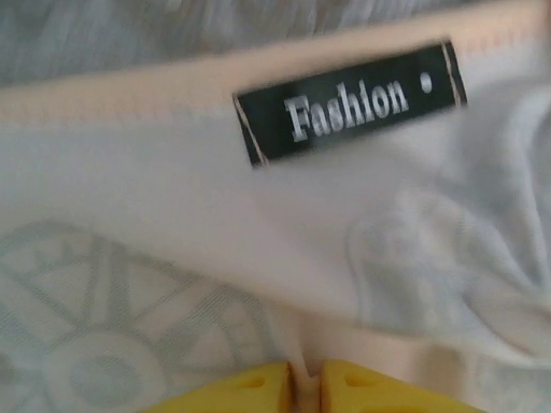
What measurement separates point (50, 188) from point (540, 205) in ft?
0.353

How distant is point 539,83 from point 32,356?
12.6 centimetres

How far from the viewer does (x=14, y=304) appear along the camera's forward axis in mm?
85

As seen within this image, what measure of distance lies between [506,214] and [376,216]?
3.2 centimetres

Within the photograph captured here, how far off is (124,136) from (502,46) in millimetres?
86

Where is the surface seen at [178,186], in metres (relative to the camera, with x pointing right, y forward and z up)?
(-0.020, 0.088, 0.004)

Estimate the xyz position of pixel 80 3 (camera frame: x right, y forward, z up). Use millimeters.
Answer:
(-39, 87, 40)

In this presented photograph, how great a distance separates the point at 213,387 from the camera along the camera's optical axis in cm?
7.5

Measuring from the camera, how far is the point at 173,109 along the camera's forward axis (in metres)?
0.089

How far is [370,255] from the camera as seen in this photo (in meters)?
0.092

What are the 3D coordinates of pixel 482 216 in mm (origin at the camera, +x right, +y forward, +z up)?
(48, 95, -2)

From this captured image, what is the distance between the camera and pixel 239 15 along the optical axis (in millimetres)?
90

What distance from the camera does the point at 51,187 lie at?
85mm

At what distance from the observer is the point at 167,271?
0.088 metres

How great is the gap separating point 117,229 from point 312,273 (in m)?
0.041

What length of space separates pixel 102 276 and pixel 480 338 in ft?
0.278

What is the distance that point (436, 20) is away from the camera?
0.307 ft

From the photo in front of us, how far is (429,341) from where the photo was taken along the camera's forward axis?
0.093 meters
